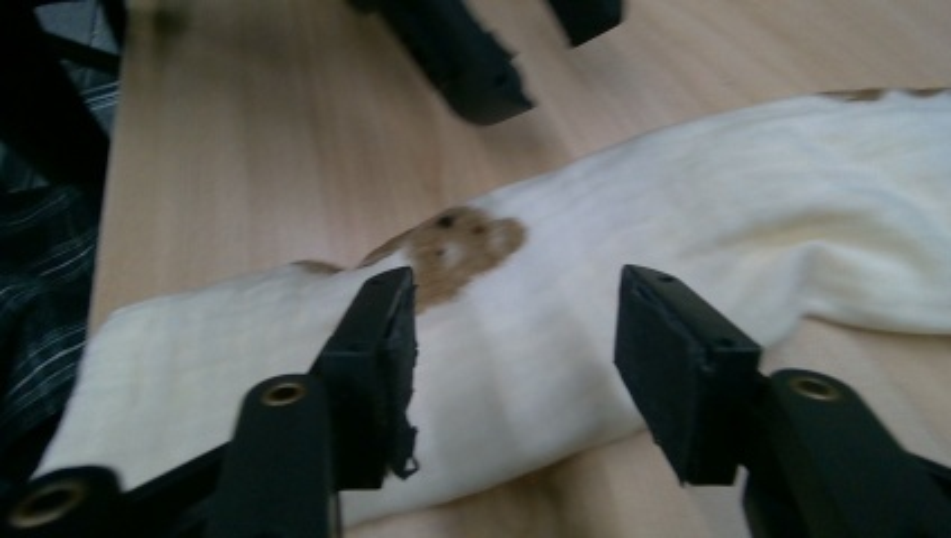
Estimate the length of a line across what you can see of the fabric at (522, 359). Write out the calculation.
Real size ≈ 7.8 cm
Edge pixels: (471, 205), (556, 461)
Size in pixels = √((556 − 471)² + (461 − 205)²) = 270 px
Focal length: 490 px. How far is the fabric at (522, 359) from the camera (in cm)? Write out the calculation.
Distance from the camera = focal length × real size ÷ size in pixels = 490 × 7.8 ÷ 270 = 14.2 cm
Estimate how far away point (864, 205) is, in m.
0.142
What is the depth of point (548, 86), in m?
0.184
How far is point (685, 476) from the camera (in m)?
0.070
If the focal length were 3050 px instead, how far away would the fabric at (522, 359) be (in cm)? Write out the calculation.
Distance from the camera = focal length × real size ÷ size in pixels = 3050 × 7.8 ÷ 270 = 88.1 cm
